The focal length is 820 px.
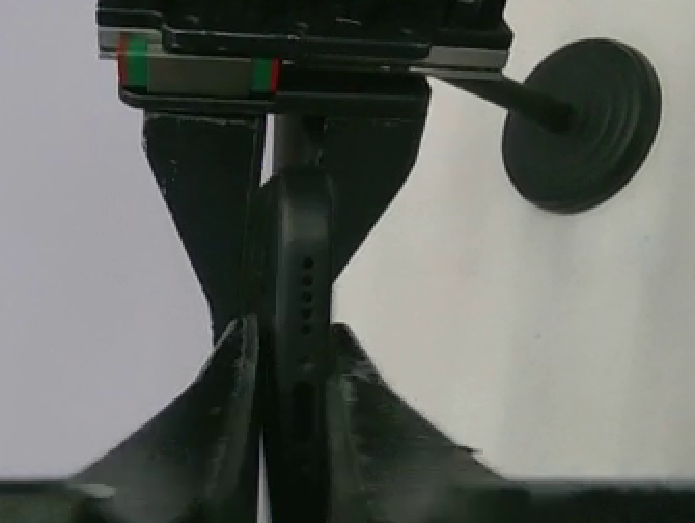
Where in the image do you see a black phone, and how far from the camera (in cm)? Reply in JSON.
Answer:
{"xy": [297, 422], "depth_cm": 12.5}

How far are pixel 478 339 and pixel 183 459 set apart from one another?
479 millimetres

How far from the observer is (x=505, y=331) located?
534 mm

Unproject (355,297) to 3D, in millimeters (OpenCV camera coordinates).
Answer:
(6, 30, 675)

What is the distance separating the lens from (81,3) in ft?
2.223

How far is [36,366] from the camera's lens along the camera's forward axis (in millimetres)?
657

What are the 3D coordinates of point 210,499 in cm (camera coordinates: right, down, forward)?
(-1.2, 2.1, 7.2)

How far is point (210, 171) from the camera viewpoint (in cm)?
16.5

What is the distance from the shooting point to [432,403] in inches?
22.53

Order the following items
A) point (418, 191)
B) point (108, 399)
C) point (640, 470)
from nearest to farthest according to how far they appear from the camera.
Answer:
point (640, 470) < point (418, 191) < point (108, 399)

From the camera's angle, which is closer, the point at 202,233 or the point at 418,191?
the point at 202,233

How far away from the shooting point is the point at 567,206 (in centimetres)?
50.5

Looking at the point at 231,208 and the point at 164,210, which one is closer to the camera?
the point at 231,208

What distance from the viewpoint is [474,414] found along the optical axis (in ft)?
1.769

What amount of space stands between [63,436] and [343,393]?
0.624m

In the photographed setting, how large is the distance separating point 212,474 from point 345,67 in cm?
9.9

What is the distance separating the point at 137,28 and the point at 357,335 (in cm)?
52.5

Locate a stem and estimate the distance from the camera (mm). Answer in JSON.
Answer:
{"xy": [525, 102], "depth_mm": 487}

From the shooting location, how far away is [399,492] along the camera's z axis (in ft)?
0.247
